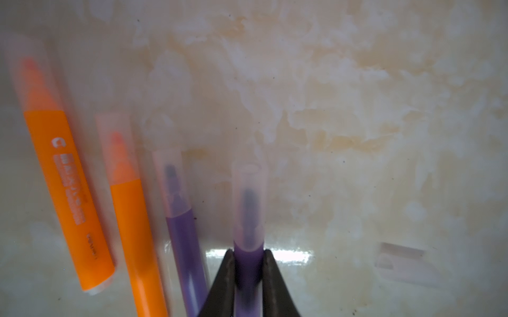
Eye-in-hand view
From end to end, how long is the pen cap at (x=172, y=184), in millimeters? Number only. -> 38
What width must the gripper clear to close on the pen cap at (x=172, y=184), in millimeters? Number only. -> 16
